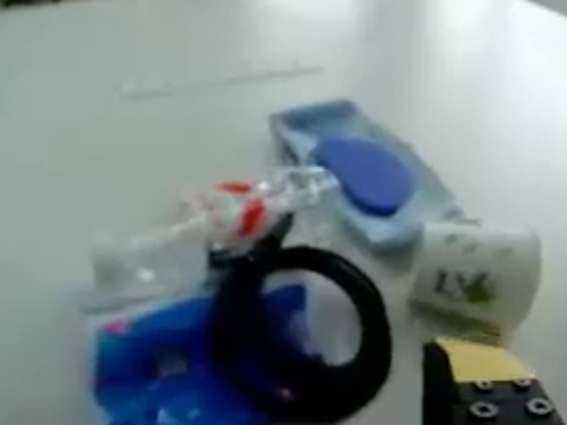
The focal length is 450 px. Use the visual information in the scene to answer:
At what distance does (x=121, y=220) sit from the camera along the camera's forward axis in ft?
1.09

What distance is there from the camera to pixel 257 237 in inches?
10.72

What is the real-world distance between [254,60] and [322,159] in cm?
29.1

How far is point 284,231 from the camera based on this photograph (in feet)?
0.92

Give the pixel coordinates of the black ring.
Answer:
(299,333)

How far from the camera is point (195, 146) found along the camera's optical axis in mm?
429

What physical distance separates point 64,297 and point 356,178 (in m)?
0.26

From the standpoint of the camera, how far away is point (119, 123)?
44.9cm

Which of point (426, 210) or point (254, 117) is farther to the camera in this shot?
point (254, 117)

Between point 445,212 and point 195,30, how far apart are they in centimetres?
56.6

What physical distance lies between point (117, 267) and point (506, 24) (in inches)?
51.77

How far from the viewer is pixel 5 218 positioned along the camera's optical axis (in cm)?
31.0

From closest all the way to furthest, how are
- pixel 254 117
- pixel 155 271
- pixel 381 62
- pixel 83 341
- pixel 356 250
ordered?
pixel 83 341, pixel 155 271, pixel 356 250, pixel 254 117, pixel 381 62

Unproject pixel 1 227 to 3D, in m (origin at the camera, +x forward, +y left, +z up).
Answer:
(0.302, 0.218, -0.017)

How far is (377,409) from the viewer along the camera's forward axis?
0.777ft

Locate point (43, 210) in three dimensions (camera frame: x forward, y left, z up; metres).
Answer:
(0.327, 0.193, -0.002)

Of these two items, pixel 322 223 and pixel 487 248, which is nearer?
pixel 487 248

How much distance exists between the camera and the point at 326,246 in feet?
1.11

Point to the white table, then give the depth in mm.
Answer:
(11, 149), 388 mm
